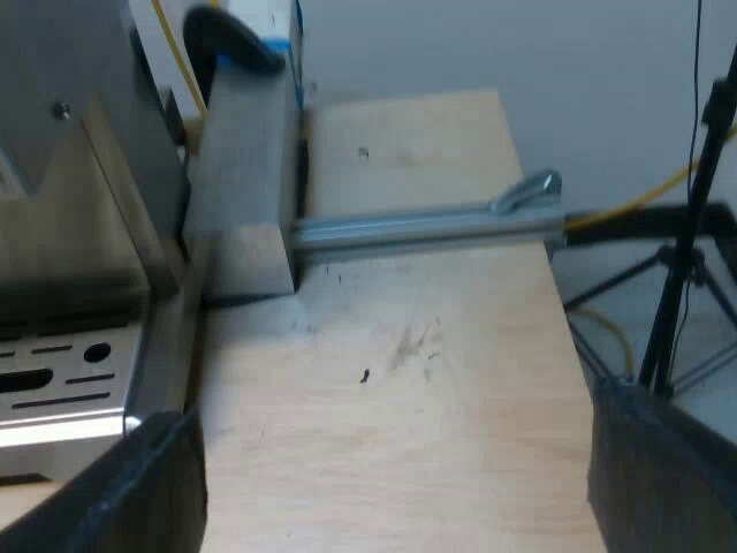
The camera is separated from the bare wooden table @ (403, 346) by 56 cm.
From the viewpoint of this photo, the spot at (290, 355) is 57 cm away.
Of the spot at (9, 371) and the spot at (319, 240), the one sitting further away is the spot at (319, 240).
